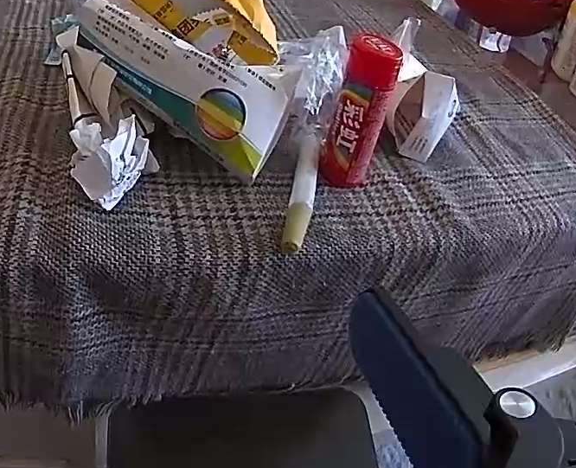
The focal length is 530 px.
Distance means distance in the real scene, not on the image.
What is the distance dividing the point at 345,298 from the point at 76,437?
0.30 meters

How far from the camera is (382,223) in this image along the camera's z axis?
316mm

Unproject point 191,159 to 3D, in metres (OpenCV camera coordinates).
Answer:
(-0.059, -0.045, 0.319)

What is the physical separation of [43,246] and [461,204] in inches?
10.25

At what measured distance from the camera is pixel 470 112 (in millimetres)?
455

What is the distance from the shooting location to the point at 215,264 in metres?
0.27

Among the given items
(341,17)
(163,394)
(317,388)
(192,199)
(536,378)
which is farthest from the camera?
(536,378)

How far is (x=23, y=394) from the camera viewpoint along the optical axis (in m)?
0.31

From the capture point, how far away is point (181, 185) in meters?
0.30

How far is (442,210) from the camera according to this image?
33.6 cm

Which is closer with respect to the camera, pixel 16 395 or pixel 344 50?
pixel 16 395

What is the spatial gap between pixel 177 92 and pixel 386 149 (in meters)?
0.17

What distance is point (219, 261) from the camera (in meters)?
0.27

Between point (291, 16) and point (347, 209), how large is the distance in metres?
0.31

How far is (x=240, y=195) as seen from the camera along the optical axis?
305mm

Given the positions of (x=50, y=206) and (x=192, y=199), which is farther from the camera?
(x=192, y=199)

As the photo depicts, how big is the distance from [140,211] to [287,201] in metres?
0.09

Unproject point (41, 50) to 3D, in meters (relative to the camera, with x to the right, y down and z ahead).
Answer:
(-0.196, -0.148, 0.380)

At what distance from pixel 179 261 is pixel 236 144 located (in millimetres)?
71

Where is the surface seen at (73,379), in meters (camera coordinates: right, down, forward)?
(-0.124, 0.092, 0.298)

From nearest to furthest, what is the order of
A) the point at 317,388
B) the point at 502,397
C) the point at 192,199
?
the point at 502,397 < the point at 192,199 < the point at 317,388

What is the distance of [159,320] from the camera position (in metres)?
0.28
